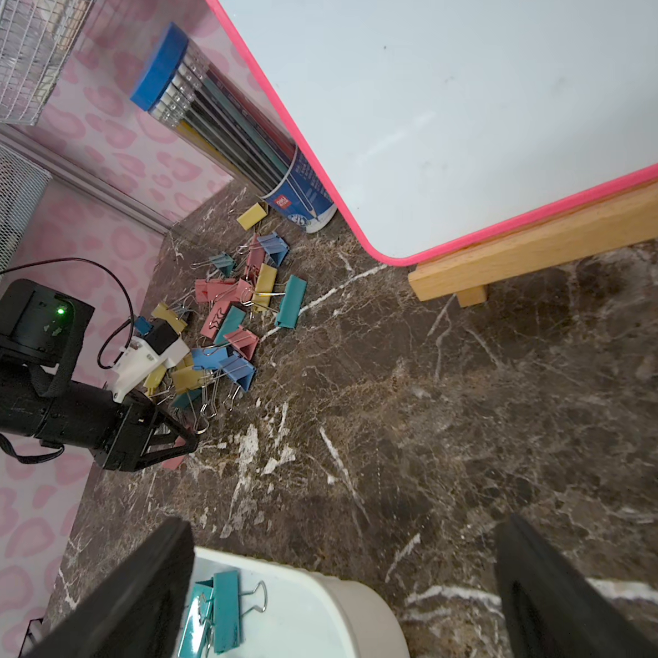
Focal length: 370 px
The left/right displacement of the yellow clip seen at (265, 284) relative to the tool tip is 9 centimeters left.
The vertical component of the blue lid seen at (161, 67)'s offset from the gripper axis, in the wrist image, is 13 centimeters up.
The forward distance from the fingertips along the tool axis to the blue lid seen at (161, 67) is 27 centimeters.
